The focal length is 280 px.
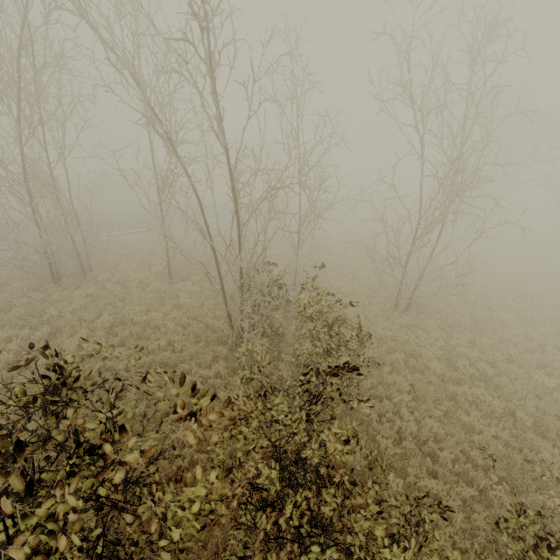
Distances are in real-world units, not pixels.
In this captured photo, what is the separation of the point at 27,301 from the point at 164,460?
10304mm

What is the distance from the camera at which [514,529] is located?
148 inches

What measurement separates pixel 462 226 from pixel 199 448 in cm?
2824

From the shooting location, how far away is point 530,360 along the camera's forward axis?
401 inches

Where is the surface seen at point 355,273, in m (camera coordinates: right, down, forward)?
(4.58, -0.40, 16.95)

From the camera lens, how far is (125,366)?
30.0ft

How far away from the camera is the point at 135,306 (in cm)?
1162

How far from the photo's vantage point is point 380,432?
7457mm

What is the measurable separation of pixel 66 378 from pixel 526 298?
64.7 ft

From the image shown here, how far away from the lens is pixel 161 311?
11.8m

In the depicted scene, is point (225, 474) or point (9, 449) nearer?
point (225, 474)

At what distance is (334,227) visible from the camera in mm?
24734

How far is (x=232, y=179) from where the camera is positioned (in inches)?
299

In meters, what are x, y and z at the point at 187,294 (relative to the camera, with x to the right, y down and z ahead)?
(-4.30, 0.67, 13.03)

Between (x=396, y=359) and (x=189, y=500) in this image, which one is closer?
(x=189, y=500)

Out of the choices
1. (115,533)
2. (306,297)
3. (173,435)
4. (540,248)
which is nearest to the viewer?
(115,533)

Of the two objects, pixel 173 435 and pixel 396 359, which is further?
pixel 396 359

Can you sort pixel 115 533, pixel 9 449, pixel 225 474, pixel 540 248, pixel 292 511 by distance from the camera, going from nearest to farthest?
1. pixel 225 474
2. pixel 9 449
3. pixel 292 511
4. pixel 115 533
5. pixel 540 248

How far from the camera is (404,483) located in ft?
21.9

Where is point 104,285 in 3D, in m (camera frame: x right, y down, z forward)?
(-8.59, 0.28, 13.70)

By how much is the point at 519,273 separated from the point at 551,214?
90.6 ft

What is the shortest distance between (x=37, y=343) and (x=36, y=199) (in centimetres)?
507

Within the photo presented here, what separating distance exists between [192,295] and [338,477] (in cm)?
1179
